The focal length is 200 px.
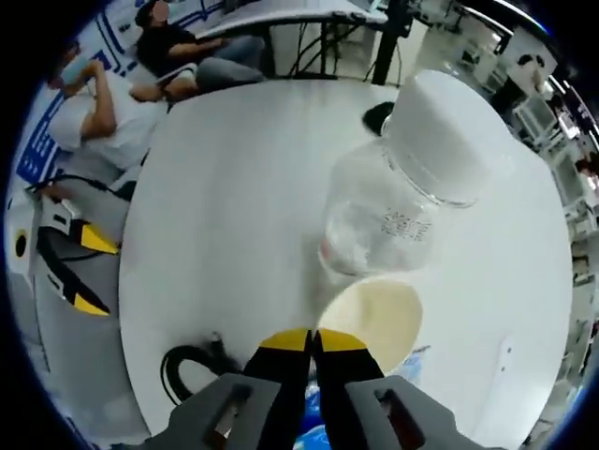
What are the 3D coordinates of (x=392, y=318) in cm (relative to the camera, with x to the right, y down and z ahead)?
(5.8, 5.9, 12.2)

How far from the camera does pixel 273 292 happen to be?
18.6cm

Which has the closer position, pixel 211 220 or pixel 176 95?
pixel 211 220

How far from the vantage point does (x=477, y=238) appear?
0.20 metres

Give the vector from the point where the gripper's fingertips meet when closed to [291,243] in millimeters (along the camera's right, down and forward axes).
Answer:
(-30, -46, 71)

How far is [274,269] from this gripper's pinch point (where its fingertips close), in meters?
0.08

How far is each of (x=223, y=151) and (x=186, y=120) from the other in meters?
0.13

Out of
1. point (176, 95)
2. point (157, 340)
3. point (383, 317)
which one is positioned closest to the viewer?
point (383, 317)

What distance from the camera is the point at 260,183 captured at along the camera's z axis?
0.22 m

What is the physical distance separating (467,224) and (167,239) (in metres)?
0.39

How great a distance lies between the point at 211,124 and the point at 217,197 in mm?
140

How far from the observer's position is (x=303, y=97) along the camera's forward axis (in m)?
0.26

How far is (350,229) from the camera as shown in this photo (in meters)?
0.07

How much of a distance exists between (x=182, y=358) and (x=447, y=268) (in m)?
0.32

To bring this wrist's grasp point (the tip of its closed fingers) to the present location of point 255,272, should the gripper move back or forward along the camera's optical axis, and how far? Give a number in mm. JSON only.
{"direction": "forward", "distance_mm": 64}

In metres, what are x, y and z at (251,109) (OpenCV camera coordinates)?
(-0.091, -0.193, 0.252)

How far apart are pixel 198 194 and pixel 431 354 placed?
13.34 inches

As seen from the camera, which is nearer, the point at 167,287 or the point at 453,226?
the point at 167,287

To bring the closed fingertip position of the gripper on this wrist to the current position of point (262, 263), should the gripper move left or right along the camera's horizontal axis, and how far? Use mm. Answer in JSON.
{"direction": "left", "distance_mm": 59}

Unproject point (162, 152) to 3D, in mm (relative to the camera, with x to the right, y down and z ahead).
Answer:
(-241, -134, 236)

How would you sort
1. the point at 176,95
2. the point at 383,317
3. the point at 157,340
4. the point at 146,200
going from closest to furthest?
the point at 383,317
the point at 157,340
the point at 146,200
the point at 176,95

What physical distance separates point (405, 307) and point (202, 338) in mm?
201

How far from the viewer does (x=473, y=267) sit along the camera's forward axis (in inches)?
7.50

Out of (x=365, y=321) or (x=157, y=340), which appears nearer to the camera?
(x=365, y=321)

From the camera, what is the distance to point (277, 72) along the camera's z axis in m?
1.34

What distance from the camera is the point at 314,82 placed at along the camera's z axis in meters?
0.27

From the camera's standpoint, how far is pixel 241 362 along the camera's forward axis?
0.544 ft
